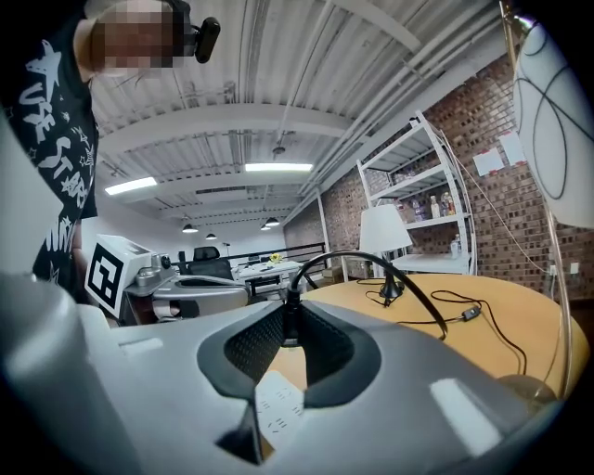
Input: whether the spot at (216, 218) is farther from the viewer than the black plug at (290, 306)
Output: Yes.
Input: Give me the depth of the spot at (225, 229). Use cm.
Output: I'd estimate 437.5 centimeters.
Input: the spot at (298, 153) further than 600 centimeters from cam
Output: No.
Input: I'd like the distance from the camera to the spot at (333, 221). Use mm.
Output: About 3227 millimeters.
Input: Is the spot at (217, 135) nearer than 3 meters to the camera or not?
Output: Yes.
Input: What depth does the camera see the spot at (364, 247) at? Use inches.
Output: Close to 19.7 inches.
